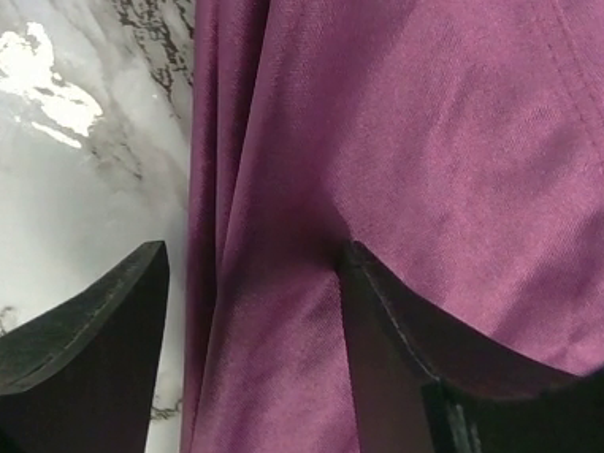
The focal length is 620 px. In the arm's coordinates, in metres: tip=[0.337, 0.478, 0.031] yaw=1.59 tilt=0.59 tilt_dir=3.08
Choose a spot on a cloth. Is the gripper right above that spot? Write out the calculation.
Cloth: at (489, 56)
Spot straight below the gripper: (251, 249)
Error right in the picture: about 0.056 m
Error up in the picture: about 0.046 m
Picture right, in the arm's axes = (cos(yaw), sin(yaw)) = (cos(1.59), sin(1.59)) = (-0.019, 1.000)
Picture up, in the arm's axes = (-sin(yaw), cos(yaw)) = (-1.000, -0.019)
Move = error right * picture right + error up * picture up = 0.056 * (-0.019, 1.000) + 0.046 * (-1.000, -0.019) = (-0.047, 0.055) m
Target = tip + move = (0.337, 0.478) + (-0.047, 0.055) = (0.290, 0.533) m
Distance to move = sqrt((-0.047)^2 + 0.055^2) = 0.072 m
Lined up (within 0.02 m)? 0.072 >= 0.02, so no
